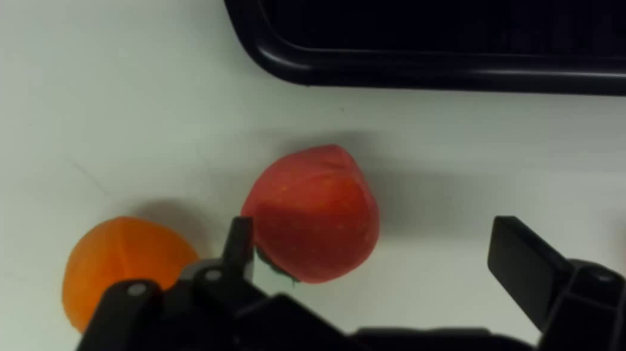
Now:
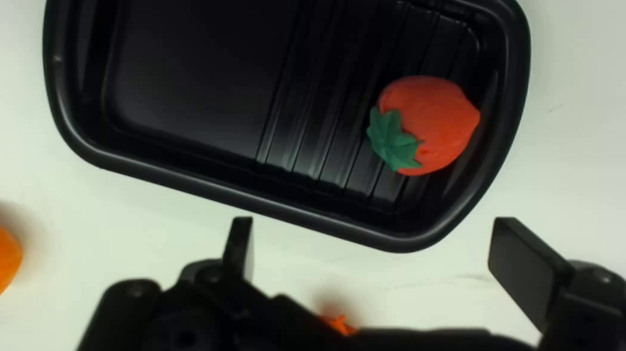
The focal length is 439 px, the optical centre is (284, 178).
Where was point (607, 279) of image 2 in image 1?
on the gripper
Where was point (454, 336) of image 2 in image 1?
on the gripper
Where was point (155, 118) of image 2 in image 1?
[350, 33]
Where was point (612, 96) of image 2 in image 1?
out of view
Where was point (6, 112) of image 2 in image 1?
[162, 80]
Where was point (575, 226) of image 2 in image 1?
out of view
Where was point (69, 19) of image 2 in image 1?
out of view
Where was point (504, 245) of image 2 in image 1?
on the gripper
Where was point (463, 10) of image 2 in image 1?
out of view
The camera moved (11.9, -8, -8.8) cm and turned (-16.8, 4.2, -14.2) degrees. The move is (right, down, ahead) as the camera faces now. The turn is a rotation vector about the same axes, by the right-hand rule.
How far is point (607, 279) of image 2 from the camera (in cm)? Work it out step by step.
Same point in image 1: it moves with the camera, so can't triangulate
Depth by eye ≈ 11.3 cm
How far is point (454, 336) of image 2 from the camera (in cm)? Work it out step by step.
Same point in image 1: it moves with the camera, so can't triangulate
Depth by eye ≈ 9.6 cm
